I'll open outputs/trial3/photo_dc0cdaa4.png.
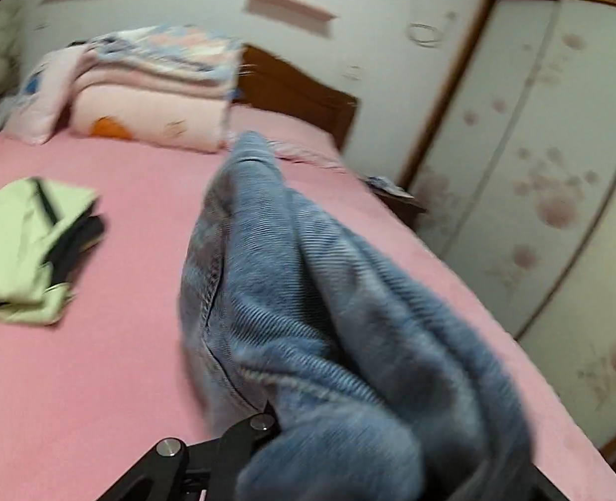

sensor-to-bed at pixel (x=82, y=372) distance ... 0.8 ft
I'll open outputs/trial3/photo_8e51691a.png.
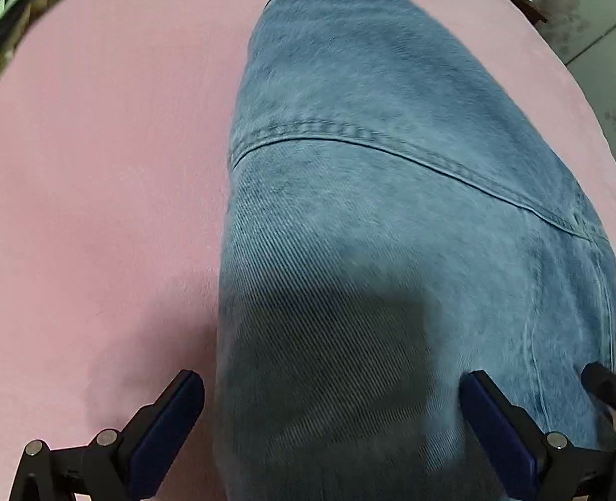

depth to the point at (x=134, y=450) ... 0.2 ft
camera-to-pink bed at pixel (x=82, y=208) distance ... 0.5 ft
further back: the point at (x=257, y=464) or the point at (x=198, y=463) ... the point at (x=198, y=463)
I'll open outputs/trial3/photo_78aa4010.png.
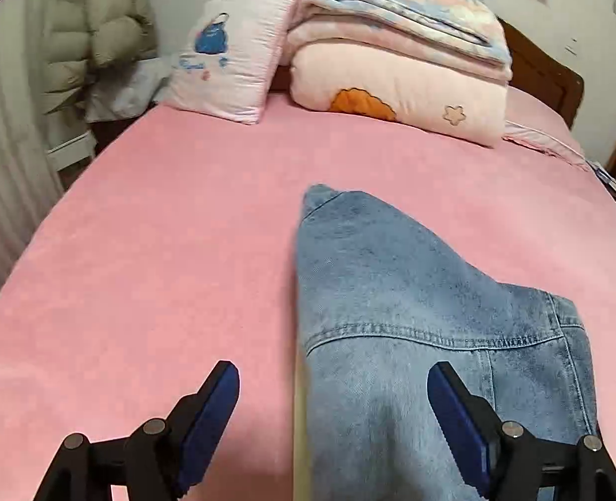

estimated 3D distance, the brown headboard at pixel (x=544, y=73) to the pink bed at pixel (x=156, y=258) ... 5.7 ft
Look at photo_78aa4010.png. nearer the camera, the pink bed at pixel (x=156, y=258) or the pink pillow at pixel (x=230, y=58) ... the pink bed
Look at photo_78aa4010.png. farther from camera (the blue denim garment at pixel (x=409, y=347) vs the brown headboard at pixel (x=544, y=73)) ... the brown headboard
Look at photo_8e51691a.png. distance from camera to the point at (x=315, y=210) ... 0.4 ft
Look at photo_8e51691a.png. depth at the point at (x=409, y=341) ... 0.3 ft
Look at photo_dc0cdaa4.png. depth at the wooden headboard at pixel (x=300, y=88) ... 5.3 ft
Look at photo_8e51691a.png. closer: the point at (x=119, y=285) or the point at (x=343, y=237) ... the point at (x=343, y=237)
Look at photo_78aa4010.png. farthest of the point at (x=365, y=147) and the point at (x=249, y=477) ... the point at (x=365, y=147)
